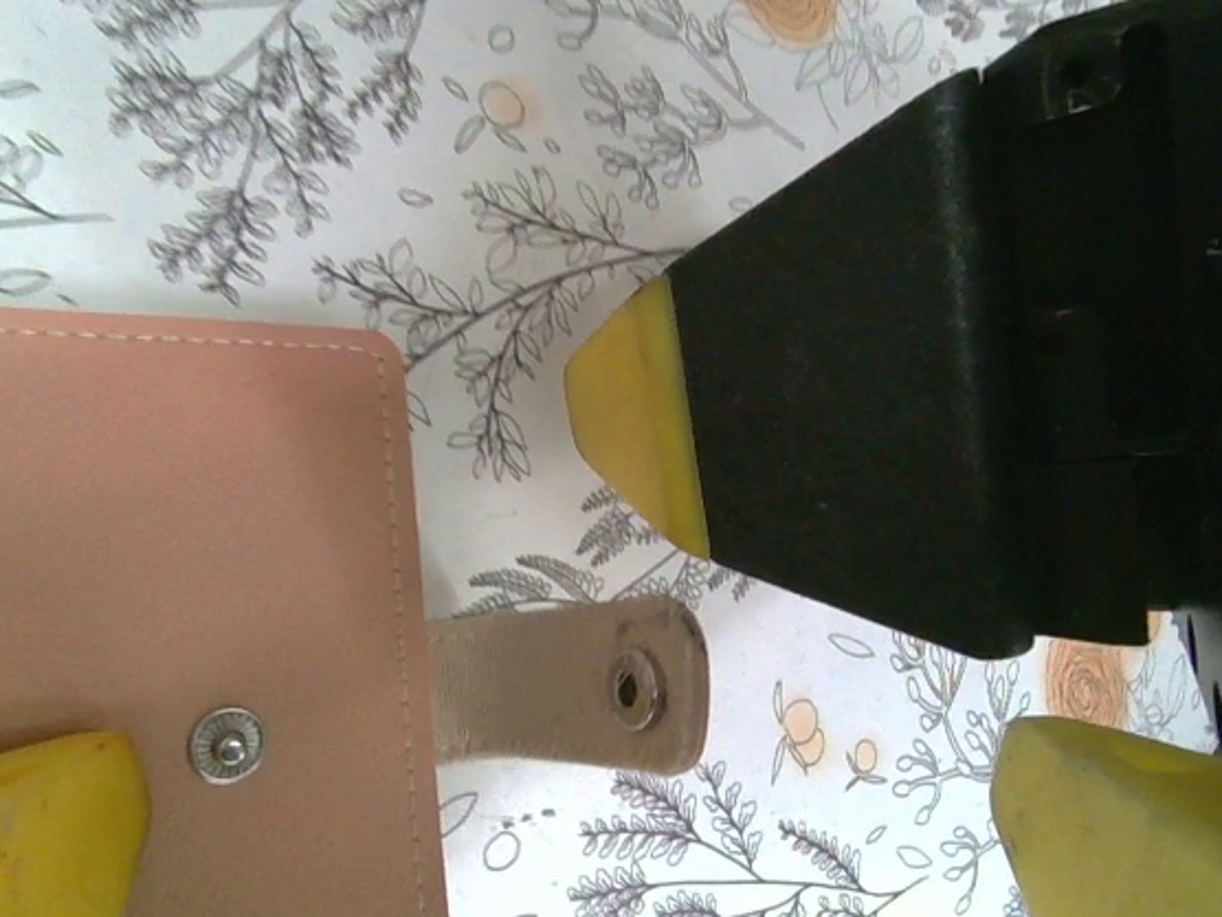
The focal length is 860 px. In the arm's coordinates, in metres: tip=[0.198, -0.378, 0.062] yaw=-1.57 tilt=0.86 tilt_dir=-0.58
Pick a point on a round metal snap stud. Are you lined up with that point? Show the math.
Round metal snap stud: at (231, 746)
Going straight down, the gripper lands at: (434, 743)
Gap right in the image: about -0.030 m
Gap up in the image: about 0.002 m
Image right, in the arm's axes = (cos(yaw), sin(yaw)) = (cos(-1.57), sin(-1.57)) = (0.001, -1.000)
Image up, in the arm's axes = (-sin(yaw), cos(yaw)) = (1.000, 0.001)
Move = gap right * image right + gap up * image up = -0.030 * (0.001, -1.000) + 0.002 * (1.000, 0.001) = (0.002, 0.030) m
Goal = tip + move = (0.198, -0.378) + (0.002, 0.030) = (0.200, -0.348) m
Distance to move = sqrt(0.002^2 + 0.030^2) = 0.030 m
Lined up (within 0.02 m)? 0.030 >= 0.02, so no
